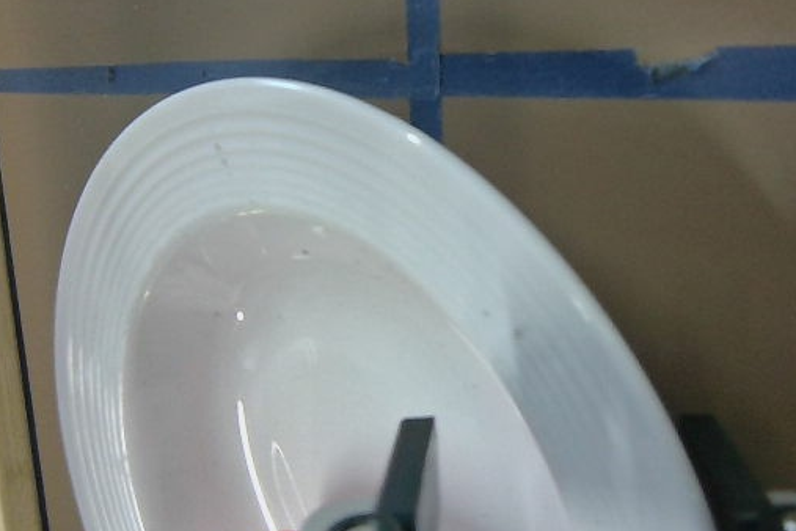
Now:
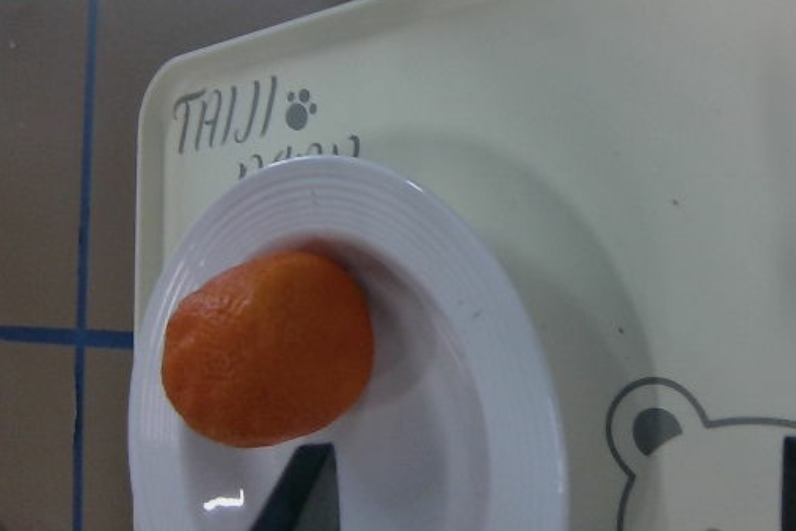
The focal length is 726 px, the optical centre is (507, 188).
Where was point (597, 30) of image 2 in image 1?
out of view
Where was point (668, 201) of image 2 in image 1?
out of view
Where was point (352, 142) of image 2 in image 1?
out of view
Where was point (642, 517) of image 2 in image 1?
out of view
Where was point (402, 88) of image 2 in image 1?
out of view
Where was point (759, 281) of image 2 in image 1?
out of view
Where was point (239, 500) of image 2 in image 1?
out of view
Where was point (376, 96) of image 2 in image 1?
out of view
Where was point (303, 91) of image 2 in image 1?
out of view
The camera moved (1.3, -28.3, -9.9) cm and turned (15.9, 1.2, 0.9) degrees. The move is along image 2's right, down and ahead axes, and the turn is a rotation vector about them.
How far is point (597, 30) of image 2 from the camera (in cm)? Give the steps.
Match in image 1: out of view, so can't triangulate
Depth ≈ 25.8 cm
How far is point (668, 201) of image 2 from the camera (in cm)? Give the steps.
Match in image 1: out of view, so can't triangulate
Depth ≈ 24.0 cm
